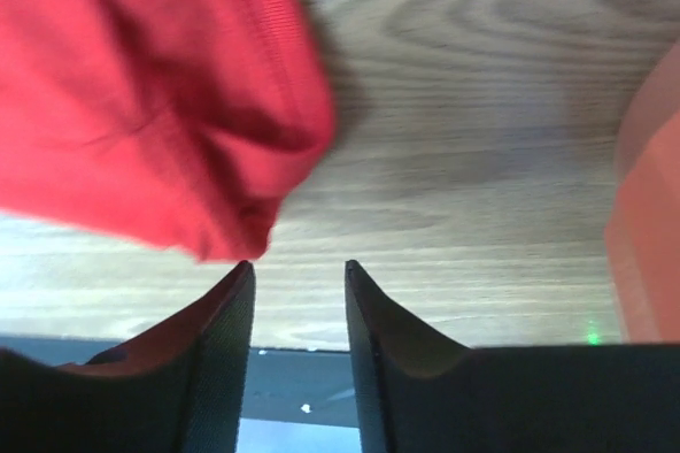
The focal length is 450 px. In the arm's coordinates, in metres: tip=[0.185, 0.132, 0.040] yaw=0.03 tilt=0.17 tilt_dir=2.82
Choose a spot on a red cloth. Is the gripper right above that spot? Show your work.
Red cloth: pixel (137, 93)
Going straight down, the gripper lands at: (312, 205)
Error right in the picture: about -0.042 m
Error up in the picture: about 0.057 m
Picture right, in the arm's axes = (cos(yaw), sin(yaw)) = (cos(0.03), sin(0.03)) = (1.000, 0.030)
Picture up, in the arm's axes = (-sin(yaw), cos(yaw)) = (-0.030, 1.000)
Move = error right * picture right + error up * picture up = -0.042 * (1.000, 0.030) + 0.057 * (-0.030, 1.000) = (-0.044, 0.056) m
Target = tip + move = (0.185, 0.132) + (-0.044, 0.056) = (0.141, 0.188) m
Distance to move = sqrt((-0.044)^2 + 0.056^2) = 0.071 m
Lined up (within 0.02 m)? 0.071 >= 0.02, so no
